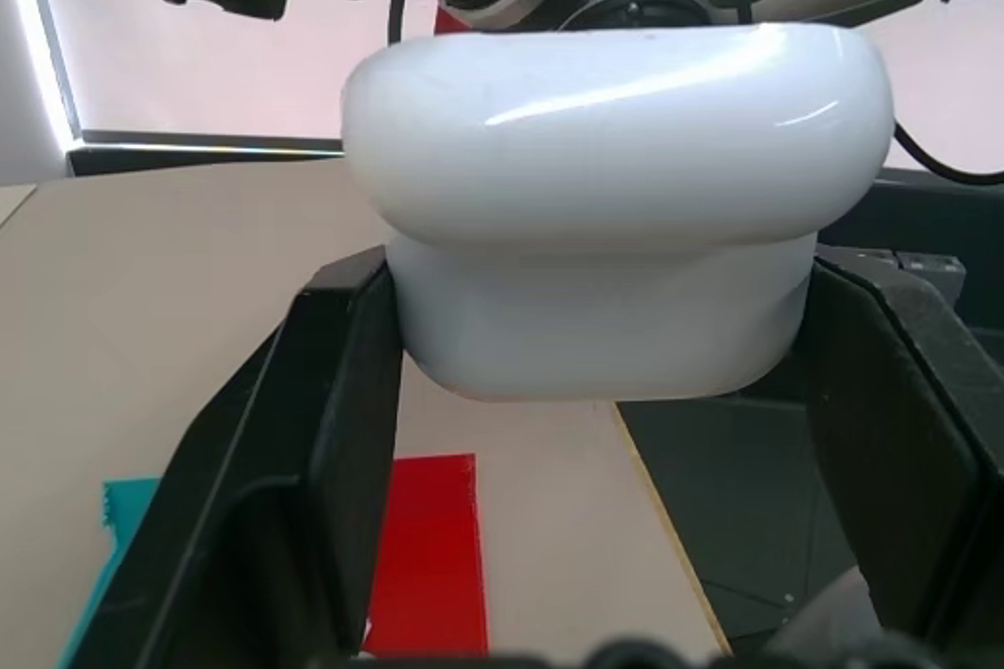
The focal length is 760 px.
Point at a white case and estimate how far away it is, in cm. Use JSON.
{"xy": [615, 228], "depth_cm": 7.2}
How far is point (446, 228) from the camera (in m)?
0.073
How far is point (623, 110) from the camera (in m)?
0.068
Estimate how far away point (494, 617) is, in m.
0.272
